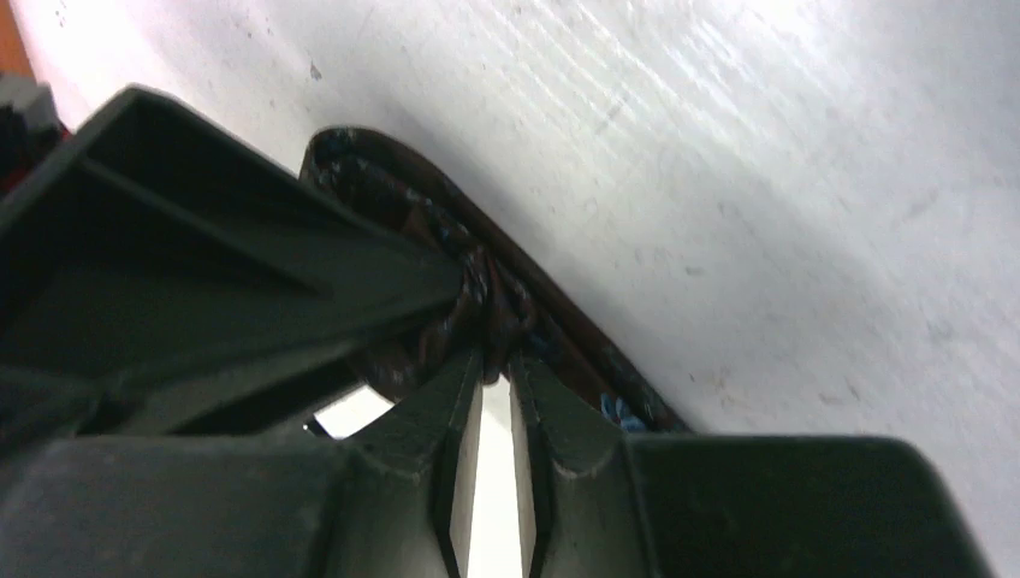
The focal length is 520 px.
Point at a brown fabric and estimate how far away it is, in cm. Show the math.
Location: (511, 312)
Endpoints: (389, 397), (526, 256)
Span in pixels = sqrt((526 - 389)^2 + (397 - 256)^2) = 197 px
Physical span: about 5.2 cm
Distance from the camera = focal length * physical span / span in pixels = 520 * 5.2 / 197 = 13.7 cm
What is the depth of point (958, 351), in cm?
8.6
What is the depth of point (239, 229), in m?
0.11
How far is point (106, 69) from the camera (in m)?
0.25
